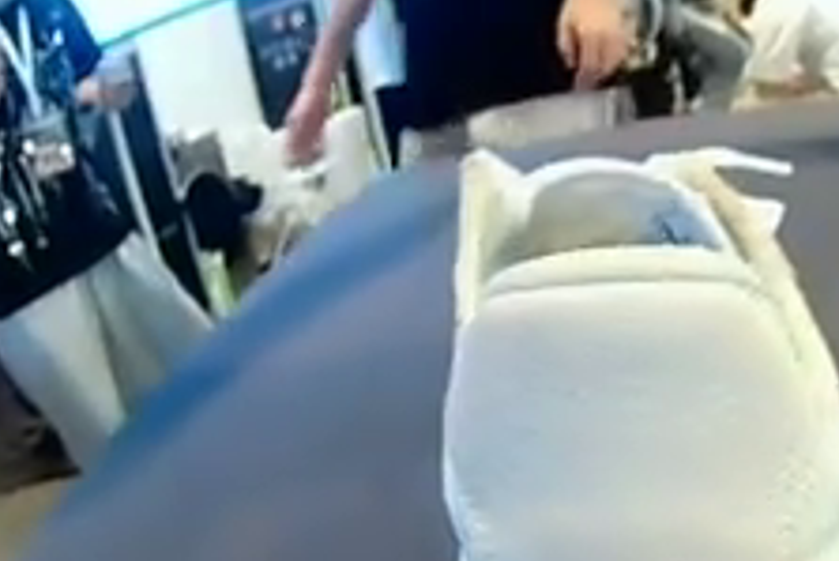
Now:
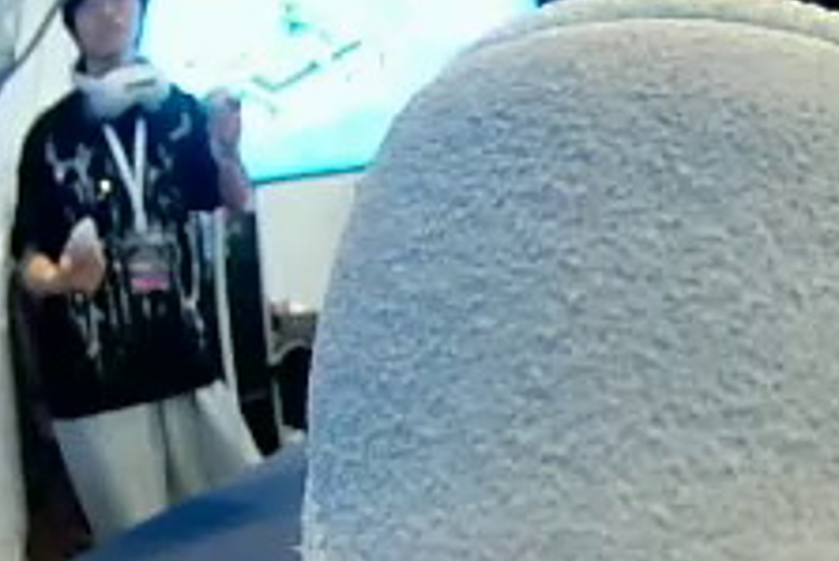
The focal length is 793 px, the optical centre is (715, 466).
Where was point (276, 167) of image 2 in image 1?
[156, 10]
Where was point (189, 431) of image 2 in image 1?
[117, 290]
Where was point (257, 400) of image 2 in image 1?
[171, 237]
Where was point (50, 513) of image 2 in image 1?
out of view
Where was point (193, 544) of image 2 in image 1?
[192, 422]
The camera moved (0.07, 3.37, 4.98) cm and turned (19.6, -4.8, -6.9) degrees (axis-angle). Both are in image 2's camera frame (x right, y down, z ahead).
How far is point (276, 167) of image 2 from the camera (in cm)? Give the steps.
In image 1: (156, 10)
Lens distortion: too large to triangulate
Estimated depth ≈ 160.3 cm
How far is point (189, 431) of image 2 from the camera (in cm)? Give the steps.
In image 1: (117, 290)
Lens distortion: too large to triangulate
Estimated depth ≈ 129.4 cm
